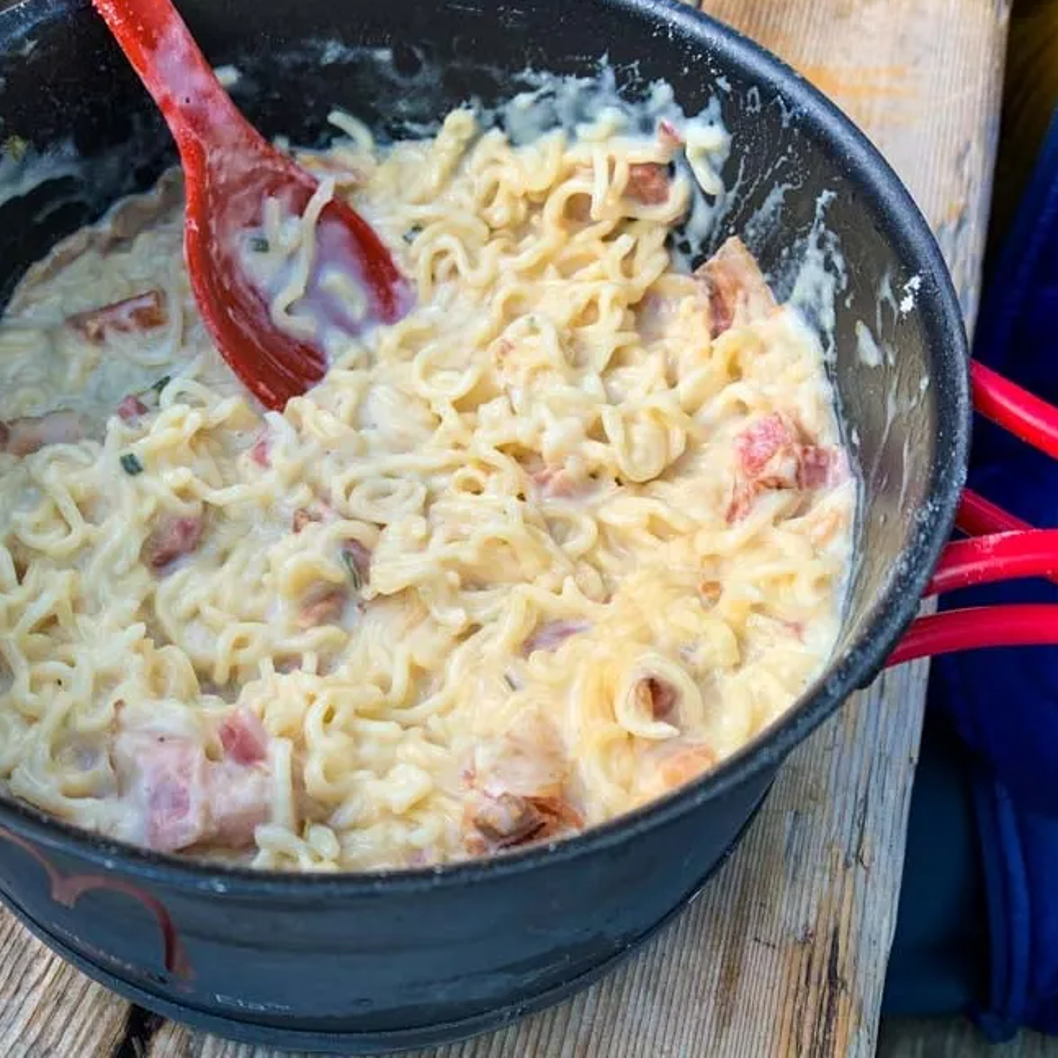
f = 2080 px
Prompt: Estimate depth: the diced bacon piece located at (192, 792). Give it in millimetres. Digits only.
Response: 314

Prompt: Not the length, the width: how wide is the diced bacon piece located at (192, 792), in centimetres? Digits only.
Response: 1.7

